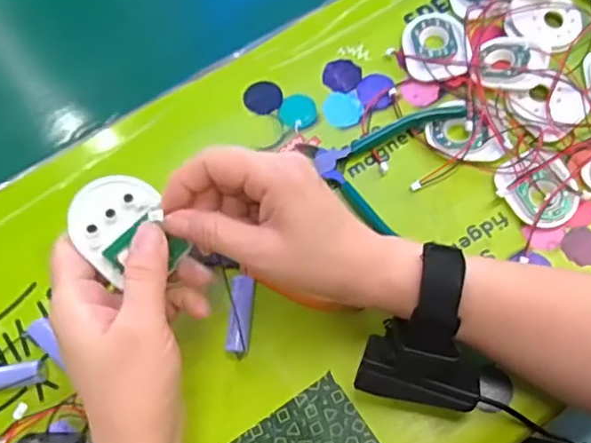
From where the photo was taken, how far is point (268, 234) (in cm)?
30.4

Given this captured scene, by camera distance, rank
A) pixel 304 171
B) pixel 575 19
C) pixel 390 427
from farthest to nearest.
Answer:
pixel 575 19, pixel 390 427, pixel 304 171

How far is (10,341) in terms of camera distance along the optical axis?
41.0cm

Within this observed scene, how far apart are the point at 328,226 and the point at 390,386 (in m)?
0.102

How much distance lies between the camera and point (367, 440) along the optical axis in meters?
0.342

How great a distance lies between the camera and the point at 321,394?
0.360m

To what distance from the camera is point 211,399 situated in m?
0.374

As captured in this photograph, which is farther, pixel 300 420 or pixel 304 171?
pixel 300 420

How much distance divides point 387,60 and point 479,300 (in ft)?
0.736

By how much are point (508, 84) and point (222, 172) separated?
0.227 m

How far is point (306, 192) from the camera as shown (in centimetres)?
30.0

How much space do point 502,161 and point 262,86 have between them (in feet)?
0.609

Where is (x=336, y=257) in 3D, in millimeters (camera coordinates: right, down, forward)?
(22, 19, 302)

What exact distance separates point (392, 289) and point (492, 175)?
0.471 ft

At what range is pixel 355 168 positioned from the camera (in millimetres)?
422

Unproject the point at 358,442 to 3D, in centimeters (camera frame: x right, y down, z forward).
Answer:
(3.8, 13.5, 34.3)

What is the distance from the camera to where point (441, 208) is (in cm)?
39.7

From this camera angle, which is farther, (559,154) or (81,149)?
(81,149)

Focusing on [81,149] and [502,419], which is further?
[81,149]

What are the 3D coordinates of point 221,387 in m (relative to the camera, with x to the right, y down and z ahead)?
(-0.045, 0.106, 0.375)

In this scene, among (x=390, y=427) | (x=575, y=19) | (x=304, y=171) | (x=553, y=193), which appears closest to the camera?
(x=304, y=171)

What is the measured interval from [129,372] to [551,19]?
1.267 feet

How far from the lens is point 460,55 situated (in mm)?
434
